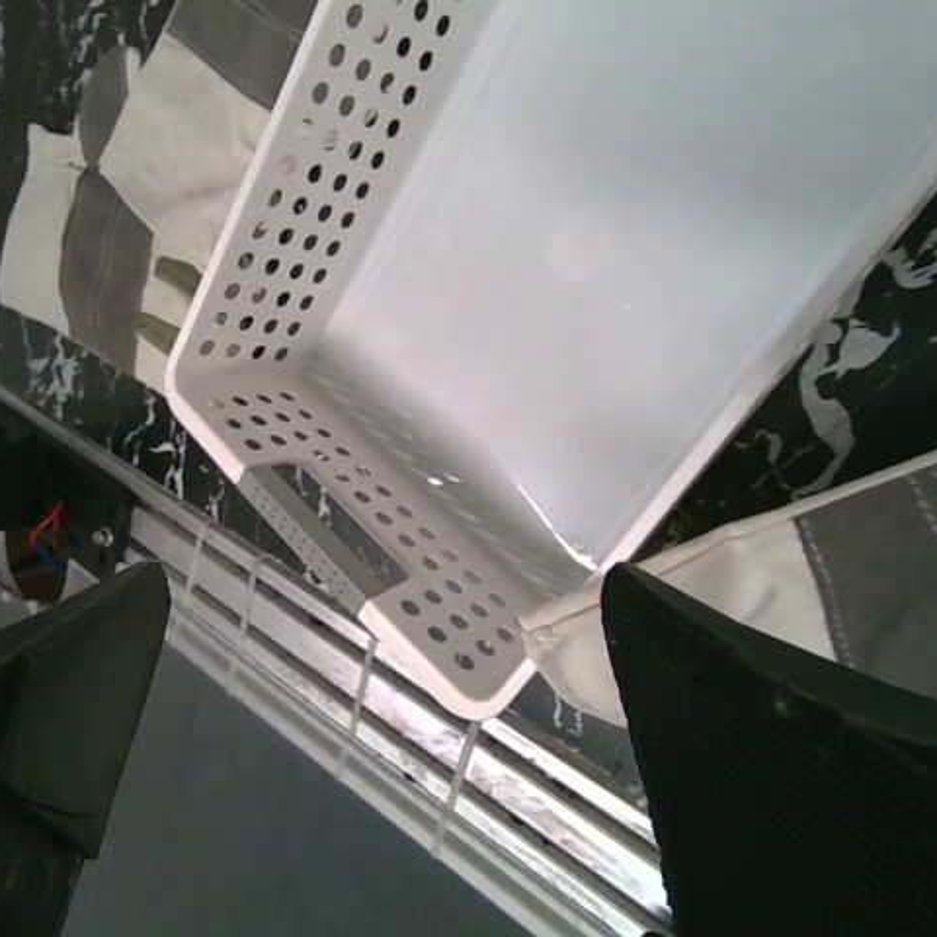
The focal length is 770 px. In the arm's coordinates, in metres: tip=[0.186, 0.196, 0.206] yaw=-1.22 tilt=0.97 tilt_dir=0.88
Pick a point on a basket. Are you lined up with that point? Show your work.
Basket: pixel (537, 239)
Spot straight below the gripper: (678, 498)
Gap right in the picture ≈ -0.060 m
Gap up in the picture ≈ 0.108 m
Picture right, in the arm's axes = (cos(yaw), sin(yaw)) = (cos(-1.22), sin(-1.22)) = (0.344, -0.939)
Picture up, in the arm's axes = (-sin(yaw), cos(yaw)) = (0.939, 0.344)
Move = gap right × picture right + gap up × picture up = -0.060 × (0.344, -0.939) + 0.108 × (0.939, 0.344) = (0.081, 0.093) m
New position = tip + move = (0.186, 0.196) + (0.081, 0.093) = (0.267, 0.289) m
Distance to move = √(0.081² + 0.093²) = 0.123 m
Lined up (within 0.02 m)? 0.123 ≥ 0.02, so no
